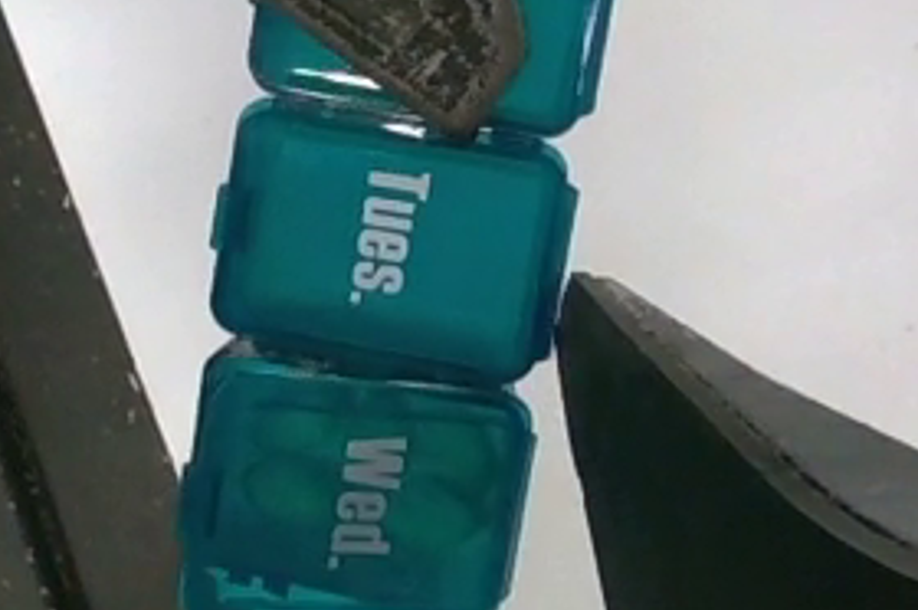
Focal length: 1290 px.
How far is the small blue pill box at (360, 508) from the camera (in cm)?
14.5
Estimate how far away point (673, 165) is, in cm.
36.9
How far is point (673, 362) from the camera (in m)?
0.112
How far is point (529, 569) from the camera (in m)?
0.334
